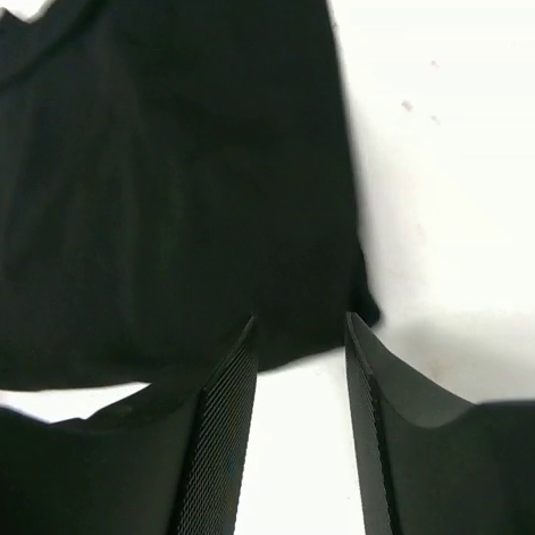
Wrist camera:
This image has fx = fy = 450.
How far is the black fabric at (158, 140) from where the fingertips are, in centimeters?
19
